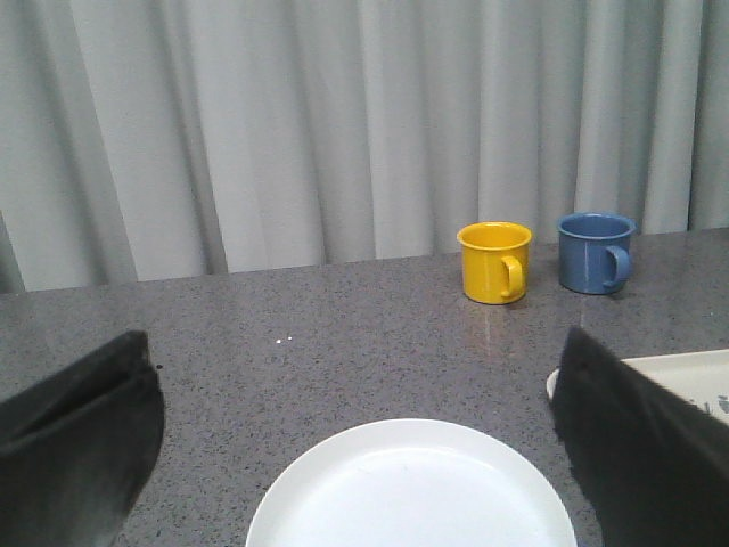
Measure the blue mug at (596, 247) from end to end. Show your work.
Real span ≈ 9.2 cm
Edges: (596, 212), (596, 293)
Span in pixels = 293 - 212 = 81 px
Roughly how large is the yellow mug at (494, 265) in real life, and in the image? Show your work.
Real span ≈ 9.3 cm
Edges: (494, 221), (494, 303)
Span in pixels = 303 - 221 = 82 px
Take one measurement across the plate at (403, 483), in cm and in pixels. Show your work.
Real span ≈ 17.4 cm
Edges: (273, 483), (549, 483)
Span in pixels = 549 - 273 = 276 px
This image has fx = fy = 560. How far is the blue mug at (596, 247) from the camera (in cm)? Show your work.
Distance = focal length × real span / span in pixels = 560 × 9.2 / 81 = 63.6 cm
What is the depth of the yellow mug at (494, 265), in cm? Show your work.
Distance = focal length × real span / span in pixels = 560 × 9.3 / 82 = 63.5 cm
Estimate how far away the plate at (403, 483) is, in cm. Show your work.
Distance = focal length × real span / span in pixels = 560 × 17.4 / 276 = 35.3 cm
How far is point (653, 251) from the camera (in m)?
0.681
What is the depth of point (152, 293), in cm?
70.9
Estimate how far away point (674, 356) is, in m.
0.455
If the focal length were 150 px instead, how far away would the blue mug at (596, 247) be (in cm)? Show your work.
Distance = focal length × real span / span in pixels = 150 × 9.2 / 81 = 17.0 cm
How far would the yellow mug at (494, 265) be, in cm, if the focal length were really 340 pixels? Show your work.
Distance = focal length × real span / span in pixels = 340 × 9.3 / 82 = 38.6 cm
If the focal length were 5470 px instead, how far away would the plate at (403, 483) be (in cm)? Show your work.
Distance = focal length × real span / span in pixels = 5470 × 17.4 / 276 = 344.8 cm
